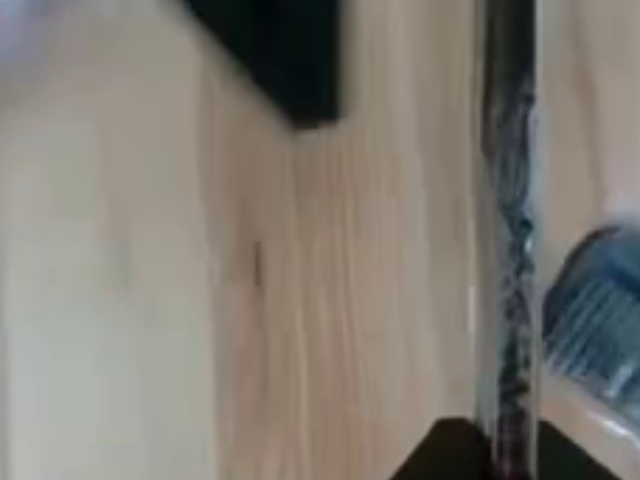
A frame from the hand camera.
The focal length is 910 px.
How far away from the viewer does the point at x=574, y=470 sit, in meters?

Somewhere near 0.085 m.

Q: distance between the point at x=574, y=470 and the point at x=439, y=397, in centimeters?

Estimated: 8.1 cm.

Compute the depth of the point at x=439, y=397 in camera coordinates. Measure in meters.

Around 0.166 m.

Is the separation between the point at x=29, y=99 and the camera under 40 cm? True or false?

true

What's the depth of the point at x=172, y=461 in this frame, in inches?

Maybe 6.9 in.

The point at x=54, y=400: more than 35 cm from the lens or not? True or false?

false

